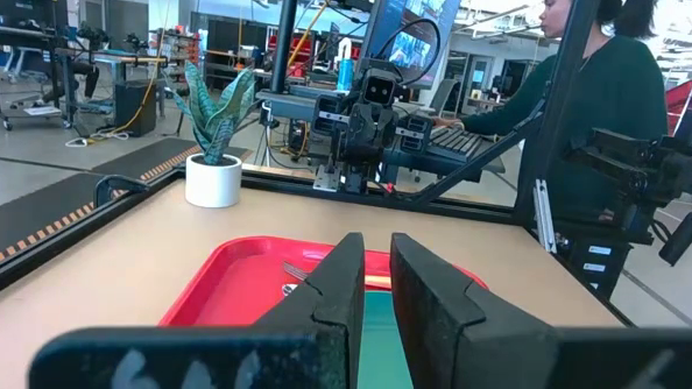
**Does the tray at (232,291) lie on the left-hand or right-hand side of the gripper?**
Left, as far as I can tell.

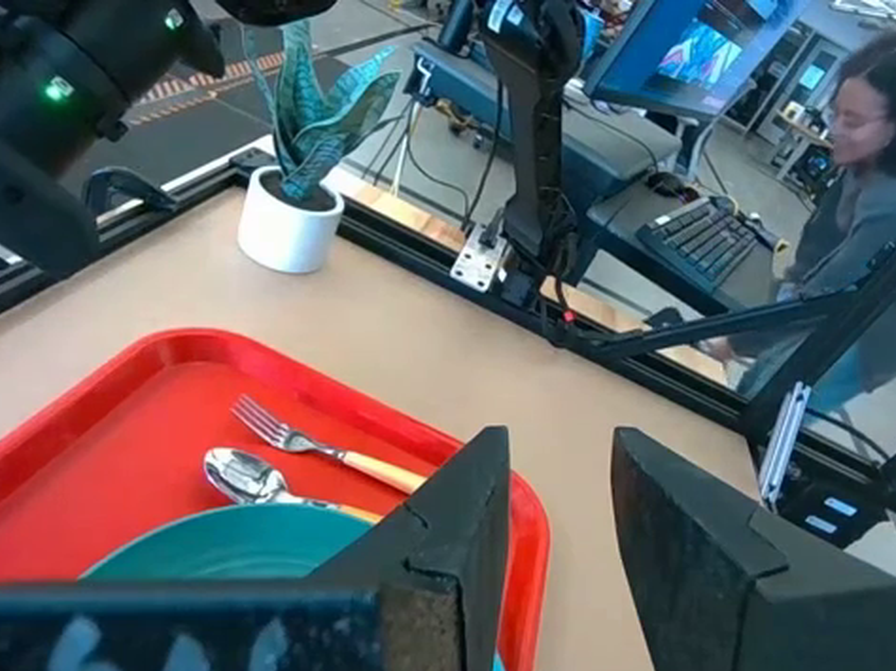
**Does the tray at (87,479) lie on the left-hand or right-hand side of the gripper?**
Left, as far as I can tell.

